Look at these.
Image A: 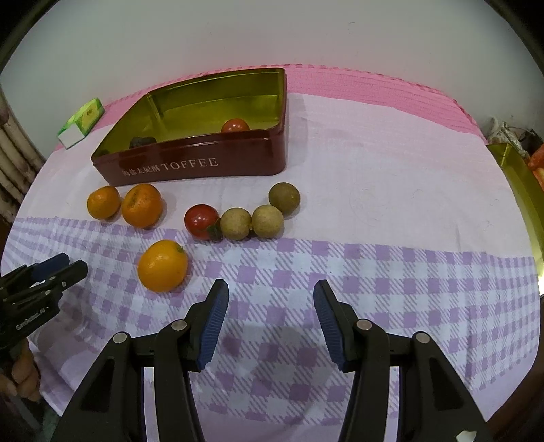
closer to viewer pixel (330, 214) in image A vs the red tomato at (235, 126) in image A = Pixel (330, 214) in image A.
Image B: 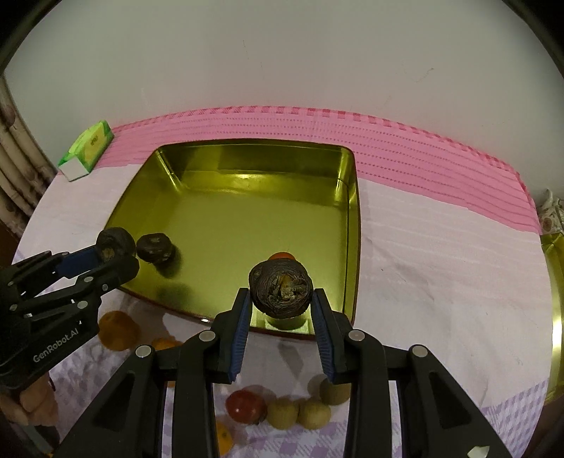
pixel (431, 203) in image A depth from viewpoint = 16.5 cm.
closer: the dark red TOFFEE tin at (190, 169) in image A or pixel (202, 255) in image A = Pixel (202, 255) in image A.
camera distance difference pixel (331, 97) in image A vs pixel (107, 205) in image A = 9.6 cm.
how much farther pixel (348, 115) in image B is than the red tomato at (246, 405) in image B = 18.8 cm.
